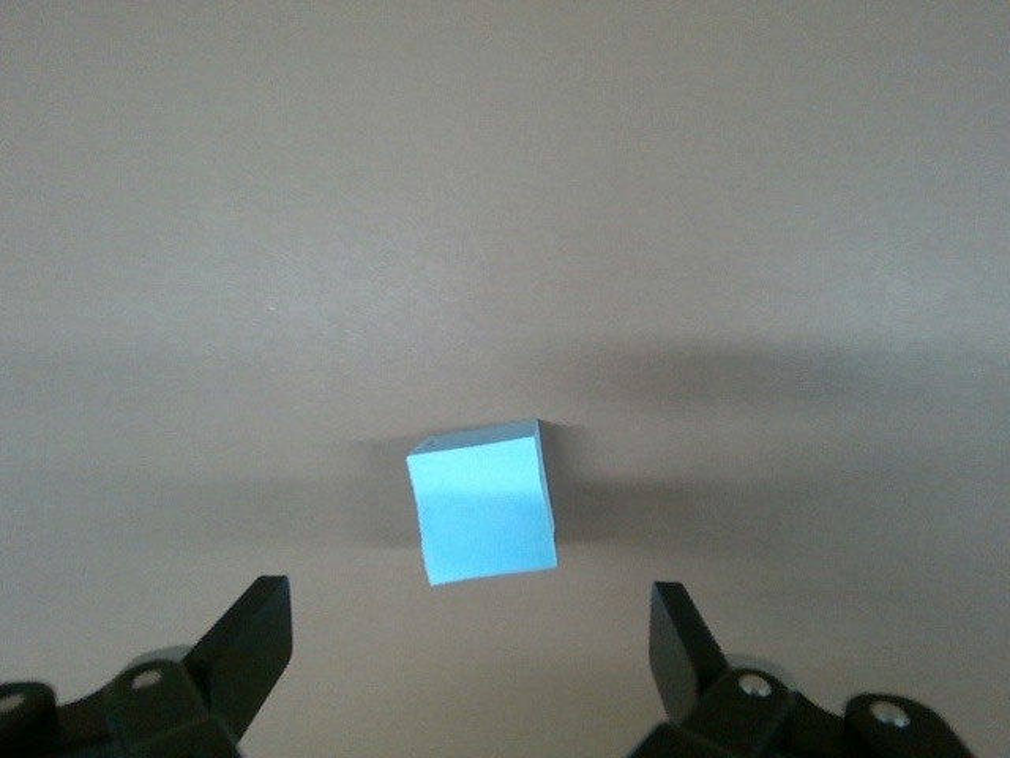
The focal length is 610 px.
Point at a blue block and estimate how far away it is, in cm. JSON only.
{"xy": [478, 482], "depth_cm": 27.1}
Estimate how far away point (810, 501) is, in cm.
32.4
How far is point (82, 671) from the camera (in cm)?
35.2
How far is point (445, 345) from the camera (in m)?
0.326
